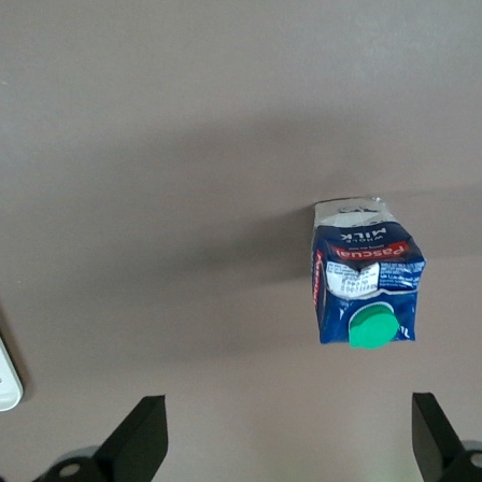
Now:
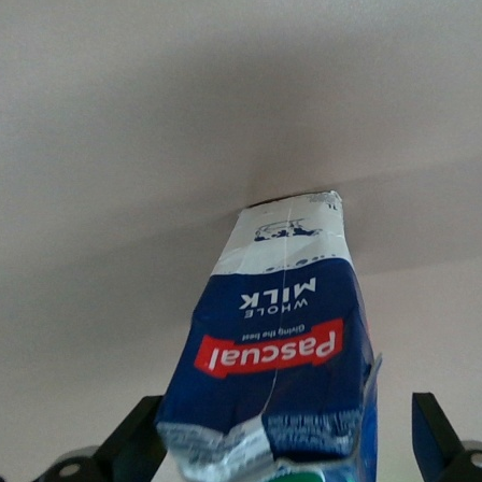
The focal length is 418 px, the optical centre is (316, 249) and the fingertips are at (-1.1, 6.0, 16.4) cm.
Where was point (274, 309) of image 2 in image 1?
[363, 240]
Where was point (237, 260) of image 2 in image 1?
[331, 220]
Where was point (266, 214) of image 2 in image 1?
[339, 203]
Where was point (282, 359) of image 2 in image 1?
[375, 255]
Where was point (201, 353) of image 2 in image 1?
[333, 251]
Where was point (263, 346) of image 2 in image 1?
[362, 251]
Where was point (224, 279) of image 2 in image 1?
[327, 227]
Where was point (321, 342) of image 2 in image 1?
[395, 250]
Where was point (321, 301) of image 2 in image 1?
[391, 236]
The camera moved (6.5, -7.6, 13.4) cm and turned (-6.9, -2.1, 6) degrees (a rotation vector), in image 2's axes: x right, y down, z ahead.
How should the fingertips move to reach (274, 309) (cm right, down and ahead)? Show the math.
Same point in image 1: (363, 240)
Lens distortion: small
Corrected for the turn = (363, 240) rotated by (6.9, 2.1, -6) degrees = (375, 183)
Shift in y = 183 - 309 = -126 px
Pixels from centre = 183 - 249 = -66 px
Depth = (focal length * move down - pixels from centre * move ahead) / shift = (418 * (-7.6) - (-66) * 13.4) / (-126) = (-3176.8 - (-884.4)) / (-126) = -2292.4 / (-126) = 18.2 cm
Right of the camera = (x - centre x) * depth / focal length = (274 - 316) * 18.2 / 418 = -1.8 cm
Down from the camera = (y - centre y) * depth / focal length = (309 - 249) * 18.2 / 418 = 2.6 cm
From the fingertips = (right, down, depth) - fingertips = (-1.8, 2.6, 18.2) - (-1.1, 6.0, 16.4) = (-0.7, -3.4, 1.8) cm
Between the fingers? no
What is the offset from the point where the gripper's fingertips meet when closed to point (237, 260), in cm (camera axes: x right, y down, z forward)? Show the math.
Same point in image 1: (331, 220)
Lens distortion: small
Corrected for the turn = (331, 220) rotated by (6.9, 2.1, -6) degrees = (341, 166)
Shift in x = 341 - 237 = 104 px
Pixels from centre = 341 - 316 = 25 px
Depth = (focal length * move right - pixels from centre * move ahead) / shift = (418 * 6.5 - 25 * 13.4) / 104 = (2717 - 335) / 104 = 2382 / 104 = 22.9 cm
Right of the camera = (x - centre x) * depth / focal length = (237 - 316) * 22.9 / 418 = -4.3 cm
Down from the camera = (y - centre y) * depth / focal length = (260 - 249) * 22.9 / 418 = 0.6 cm
From the fingertips = (right, down, depth) - fingertips = (-4.3, 0.6, 22.9) - (-1.1, 6.0, 16.4) = (-3.2, -5.4, 6.5) cm
Between the fingers? no
